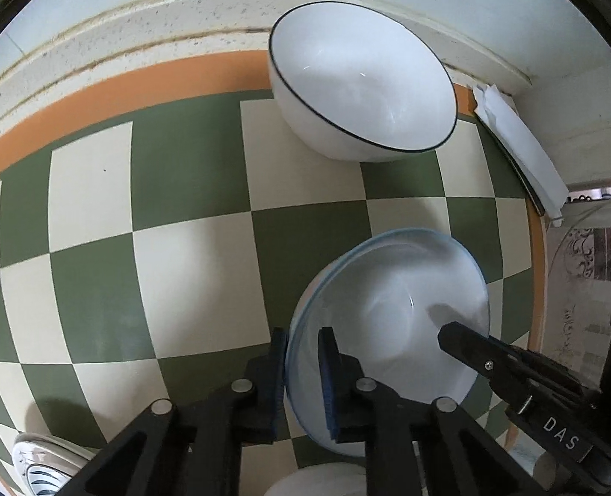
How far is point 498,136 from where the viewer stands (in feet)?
0.637

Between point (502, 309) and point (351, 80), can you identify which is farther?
point (502, 309)

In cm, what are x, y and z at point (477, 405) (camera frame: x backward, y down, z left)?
(-19.2, 16.1, -18.3)

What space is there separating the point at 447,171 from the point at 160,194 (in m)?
0.208

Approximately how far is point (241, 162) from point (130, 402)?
0.561 feet

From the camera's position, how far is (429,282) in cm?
13.6

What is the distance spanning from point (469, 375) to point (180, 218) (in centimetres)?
19.4

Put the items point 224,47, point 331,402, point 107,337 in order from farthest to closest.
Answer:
point 224,47
point 107,337
point 331,402

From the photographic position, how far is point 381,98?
0.161 metres

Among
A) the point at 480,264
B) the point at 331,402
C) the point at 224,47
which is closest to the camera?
the point at 331,402

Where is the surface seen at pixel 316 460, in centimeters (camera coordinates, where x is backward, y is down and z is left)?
(-14.9, 16.0, -0.9)

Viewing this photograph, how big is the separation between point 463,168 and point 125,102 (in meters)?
0.268

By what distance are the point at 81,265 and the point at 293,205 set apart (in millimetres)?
140

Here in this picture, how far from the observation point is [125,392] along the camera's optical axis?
0.392 feet

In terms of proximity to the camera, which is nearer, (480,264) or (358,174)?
(358,174)

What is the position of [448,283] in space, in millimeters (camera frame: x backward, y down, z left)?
(-129, 19, -79)

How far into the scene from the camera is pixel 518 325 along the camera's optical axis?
0.694 feet

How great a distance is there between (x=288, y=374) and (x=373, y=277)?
3.19 inches

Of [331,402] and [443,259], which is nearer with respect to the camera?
[331,402]

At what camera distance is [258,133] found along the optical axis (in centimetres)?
14.9

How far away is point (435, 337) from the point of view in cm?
13.9

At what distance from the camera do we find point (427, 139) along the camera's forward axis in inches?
4.88

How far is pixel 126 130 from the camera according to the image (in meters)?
0.127
